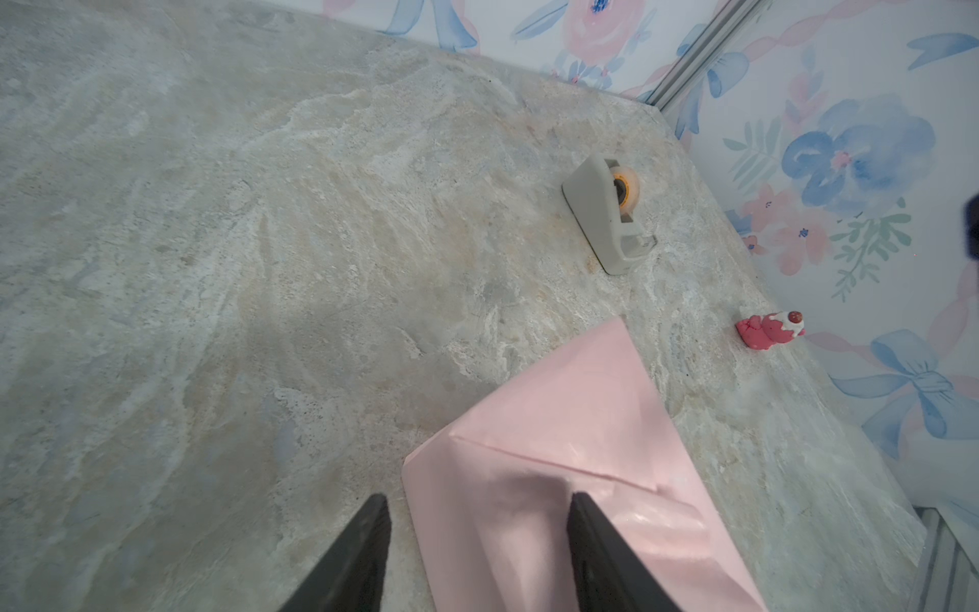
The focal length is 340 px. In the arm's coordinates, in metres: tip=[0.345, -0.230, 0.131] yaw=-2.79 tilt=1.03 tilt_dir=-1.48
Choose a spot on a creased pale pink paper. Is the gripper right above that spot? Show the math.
Creased pale pink paper: at (572, 428)
Where the gripper would land: (478, 512)
Gap right in the image: about 0.028 m
Gap up in the image: about 0.022 m
Image right, in the arm's axes = (cos(yaw), sin(yaw)) = (cos(-2.79), sin(-2.79)) = (-0.939, -0.344)
Image up, in the arm's axes = (-sin(yaw), cos(yaw)) = (0.344, -0.939)
Move = gap right * image right + gap up * image up = 0.028 * (-0.939, -0.344) + 0.022 * (0.344, -0.939) = (-0.019, -0.030) m
Target = tip + move = (0.345, -0.230) + (-0.019, -0.030) = (0.326, -0.260) m
Distance to move = sqrt((-0.019)^2 + (-0.030)^2) = 0.036 m
Lined up (within 0.02 m)? 0.036 >= 0.02, so no
